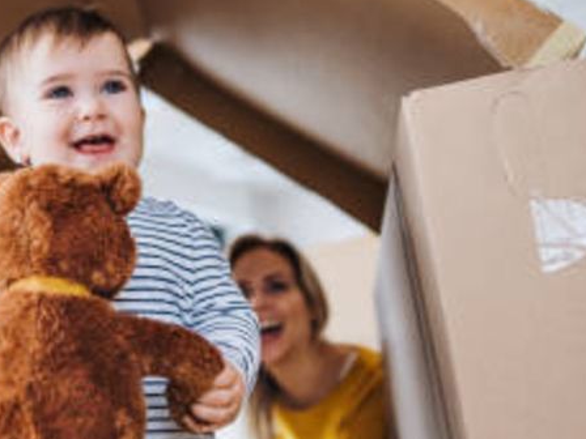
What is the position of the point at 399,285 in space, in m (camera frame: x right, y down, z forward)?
(0.08, 0.05, 0.79)

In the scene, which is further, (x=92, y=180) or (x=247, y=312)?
(x=247, y=312)

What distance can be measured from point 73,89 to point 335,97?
353 millimetres

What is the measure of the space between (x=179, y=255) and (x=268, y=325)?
0.66m

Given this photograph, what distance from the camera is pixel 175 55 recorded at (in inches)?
47.4

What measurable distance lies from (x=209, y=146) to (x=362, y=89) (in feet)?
12.5

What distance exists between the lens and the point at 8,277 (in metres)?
0.47

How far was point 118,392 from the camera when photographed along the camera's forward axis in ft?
1.49

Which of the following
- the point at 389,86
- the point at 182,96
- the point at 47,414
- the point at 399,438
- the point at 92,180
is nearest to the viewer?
the point at 47,414

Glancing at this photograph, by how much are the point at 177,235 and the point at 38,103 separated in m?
0.16

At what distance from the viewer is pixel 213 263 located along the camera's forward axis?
698 mm

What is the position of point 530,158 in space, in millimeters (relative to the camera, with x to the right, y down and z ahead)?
(118, -32, 504)

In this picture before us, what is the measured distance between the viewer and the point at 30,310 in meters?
0.44

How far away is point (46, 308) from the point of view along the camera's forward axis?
45 cm

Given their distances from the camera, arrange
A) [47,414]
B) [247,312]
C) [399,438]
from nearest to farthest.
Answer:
[47,414]
[247,312]
[399,438]

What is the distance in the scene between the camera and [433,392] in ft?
2.18

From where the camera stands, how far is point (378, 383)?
50.6 inches

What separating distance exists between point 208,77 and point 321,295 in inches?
15.7

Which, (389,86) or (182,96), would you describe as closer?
(389,86)

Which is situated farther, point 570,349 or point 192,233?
point 192,233

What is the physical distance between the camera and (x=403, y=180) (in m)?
0.63

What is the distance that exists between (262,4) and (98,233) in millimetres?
469

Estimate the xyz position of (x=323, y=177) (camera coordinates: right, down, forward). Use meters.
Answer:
(0.04, -0.06, 1.26)
